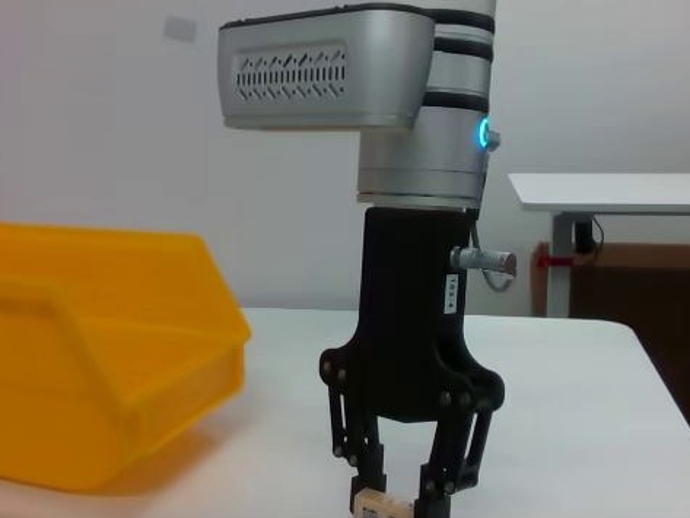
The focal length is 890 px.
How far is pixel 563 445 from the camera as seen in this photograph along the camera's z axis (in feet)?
1.751

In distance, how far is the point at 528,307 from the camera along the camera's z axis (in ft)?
9.208

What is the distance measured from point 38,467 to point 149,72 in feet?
1.495

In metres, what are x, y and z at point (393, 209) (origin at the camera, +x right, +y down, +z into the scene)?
(0.019, -0.020, 0.359)

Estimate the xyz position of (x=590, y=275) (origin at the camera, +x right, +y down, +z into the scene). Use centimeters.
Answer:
(62.3, 4.2, 232.2)

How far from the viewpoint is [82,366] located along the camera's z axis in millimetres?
433

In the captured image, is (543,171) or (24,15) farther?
(543,171)

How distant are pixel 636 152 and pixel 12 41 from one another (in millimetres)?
2177

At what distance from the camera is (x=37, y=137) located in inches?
33.34

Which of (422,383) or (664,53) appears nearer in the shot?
(422,383)

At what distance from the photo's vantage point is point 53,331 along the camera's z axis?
0.435 meters

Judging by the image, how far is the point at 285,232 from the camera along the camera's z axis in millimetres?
849

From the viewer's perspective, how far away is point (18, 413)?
46.2 cm

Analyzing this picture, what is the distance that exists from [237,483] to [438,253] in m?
0.201

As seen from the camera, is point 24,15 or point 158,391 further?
point 24,15

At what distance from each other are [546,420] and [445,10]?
0.319 metres

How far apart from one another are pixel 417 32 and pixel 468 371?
0.140 m

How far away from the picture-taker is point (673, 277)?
7.569ft

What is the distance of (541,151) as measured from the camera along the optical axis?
2.695 m

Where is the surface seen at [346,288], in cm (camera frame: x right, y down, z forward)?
(0.1, 2.8, 85.7)

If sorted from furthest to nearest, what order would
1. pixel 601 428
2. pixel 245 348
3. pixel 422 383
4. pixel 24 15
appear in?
pixel 24 15, pixel 245 348, pixel 601 428, pixel 422 383

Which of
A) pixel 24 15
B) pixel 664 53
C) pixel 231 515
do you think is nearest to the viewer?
pixel 231 515

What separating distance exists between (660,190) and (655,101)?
1.911ft
